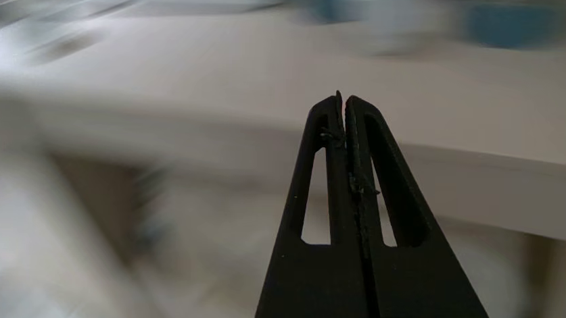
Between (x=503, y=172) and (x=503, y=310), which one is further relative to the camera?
(x=503, y=310)

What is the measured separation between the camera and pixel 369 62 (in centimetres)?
50.2

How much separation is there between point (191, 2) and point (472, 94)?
505 millimetres

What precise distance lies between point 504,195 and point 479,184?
25 millimetres

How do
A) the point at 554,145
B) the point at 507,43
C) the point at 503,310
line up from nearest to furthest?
1. the point at 554,145
2. the point at 507,43
3. the point at 503,310

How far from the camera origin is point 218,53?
0.581m

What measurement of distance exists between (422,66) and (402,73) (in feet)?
0.085

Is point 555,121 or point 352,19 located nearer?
point 555,121

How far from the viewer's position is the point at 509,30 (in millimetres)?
470

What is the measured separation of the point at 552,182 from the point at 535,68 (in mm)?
142

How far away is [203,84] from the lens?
53.2cm

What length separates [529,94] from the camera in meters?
0.409

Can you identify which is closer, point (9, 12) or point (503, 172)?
point (503, 172)

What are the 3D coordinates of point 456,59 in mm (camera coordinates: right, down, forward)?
(195, -113, 476)

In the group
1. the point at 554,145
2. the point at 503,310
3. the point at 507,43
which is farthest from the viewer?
the point at 503,310

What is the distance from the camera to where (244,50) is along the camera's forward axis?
576 millimetres

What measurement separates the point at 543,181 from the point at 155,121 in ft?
1.399

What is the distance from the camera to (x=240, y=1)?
0.701 metres

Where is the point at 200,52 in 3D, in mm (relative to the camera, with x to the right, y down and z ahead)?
(-111, -146, 594)

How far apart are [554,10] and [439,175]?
0.704 feet

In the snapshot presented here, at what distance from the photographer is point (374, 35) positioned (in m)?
0.527

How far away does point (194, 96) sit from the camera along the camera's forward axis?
20.33 inches

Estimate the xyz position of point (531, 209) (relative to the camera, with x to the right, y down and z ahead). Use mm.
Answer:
(230, 47, 395)
